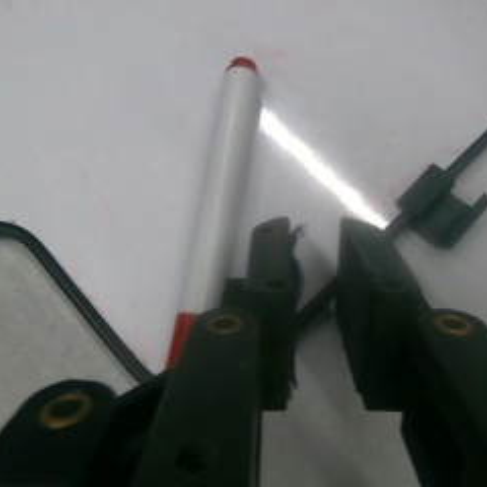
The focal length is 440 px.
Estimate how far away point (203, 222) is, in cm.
12.0
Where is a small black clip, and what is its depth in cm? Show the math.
Position in the image: (445, 218)
Edges: (416, 183), (467, 228)
Apparent size = sqrt((467 - 416)**2 + (228 - 183)**2) = 68 px
True size ~ 1.8 cm
Distance from the camera = focal length * true size / apparent size = 440 * 1.8 / 68 = 11.6 cm
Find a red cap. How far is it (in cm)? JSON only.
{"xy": [242, 61], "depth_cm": 13.5}
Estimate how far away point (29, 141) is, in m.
0.13
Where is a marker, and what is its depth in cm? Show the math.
Position in the image: (236, 126)
Edges: (199, 210), (236, 218)
Apparent size = sqrt((236 - 199)**2 + (218 - 210)**2) = 38 px
True size ~ 1.1 cm
Distance from the camera = focal length * true size / apparent size = 440 * 1.1 / 38 = 12.7 cm
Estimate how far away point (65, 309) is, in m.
0.12
